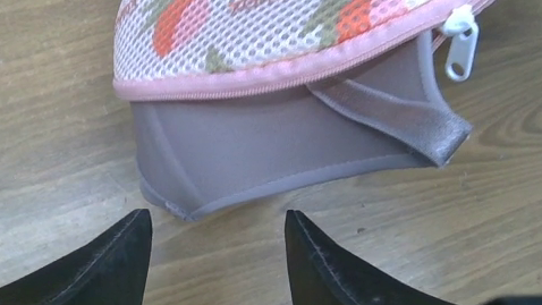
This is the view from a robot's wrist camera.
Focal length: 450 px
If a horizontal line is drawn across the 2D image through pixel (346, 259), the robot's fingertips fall above it.
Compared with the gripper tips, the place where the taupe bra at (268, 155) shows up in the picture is higher.
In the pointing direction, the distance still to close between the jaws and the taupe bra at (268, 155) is 3 cm.
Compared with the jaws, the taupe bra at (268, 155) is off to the right.
